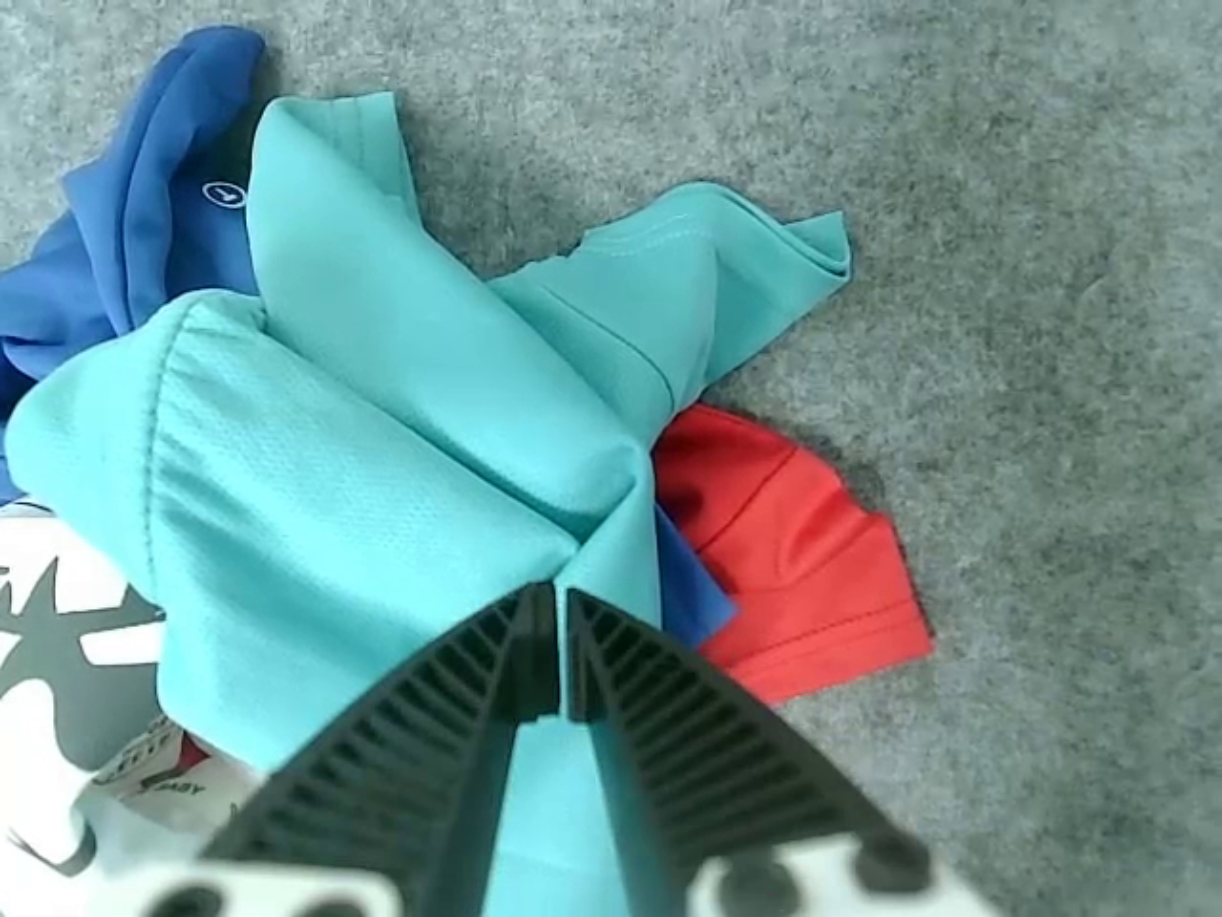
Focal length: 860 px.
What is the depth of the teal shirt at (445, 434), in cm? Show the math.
Actual span ≈ 10.0 cm
Endpoints: (191, 294), (654, 550)
Span in the image = √((654 - 191)² + (550 - 294)²) = 529 px
Depth = focal length × actual span / span in the image = 860 × 10.0 / 529 = 16.3 cm
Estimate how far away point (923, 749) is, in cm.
26.1
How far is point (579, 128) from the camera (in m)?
0.258
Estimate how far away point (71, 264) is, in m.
0.238
